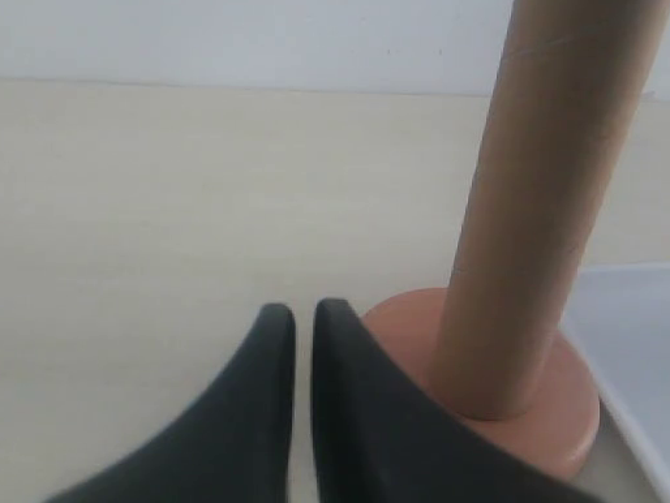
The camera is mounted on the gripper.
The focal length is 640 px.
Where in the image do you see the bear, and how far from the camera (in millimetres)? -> Not visible.
Say the depth of the point at (149, 478). [millimetres] Number only. -> 62
Need the closer of the point at (94, 232) and the point at (454, 84) to the camera. -> point at (94, 232)
